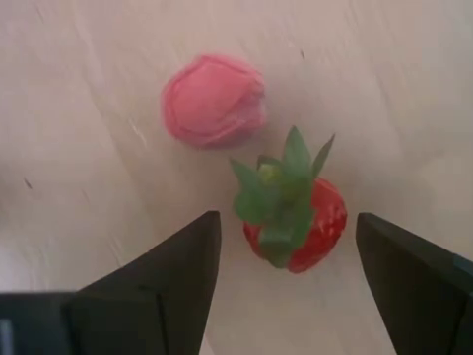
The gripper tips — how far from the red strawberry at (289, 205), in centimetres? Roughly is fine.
1
